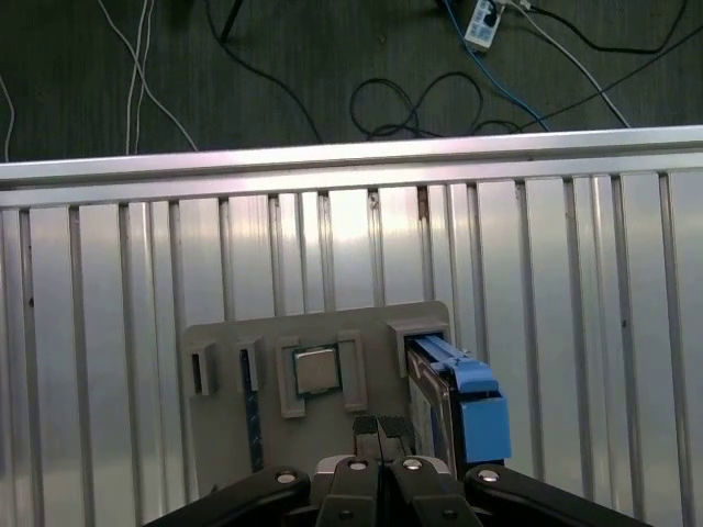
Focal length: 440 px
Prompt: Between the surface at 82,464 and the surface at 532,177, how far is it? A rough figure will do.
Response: Best guess: 43 cm.

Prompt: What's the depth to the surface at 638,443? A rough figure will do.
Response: Approximately 35 cm.

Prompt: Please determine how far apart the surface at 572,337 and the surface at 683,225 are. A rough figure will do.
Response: They're about 13 cm apart.

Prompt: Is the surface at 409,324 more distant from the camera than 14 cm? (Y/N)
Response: Y

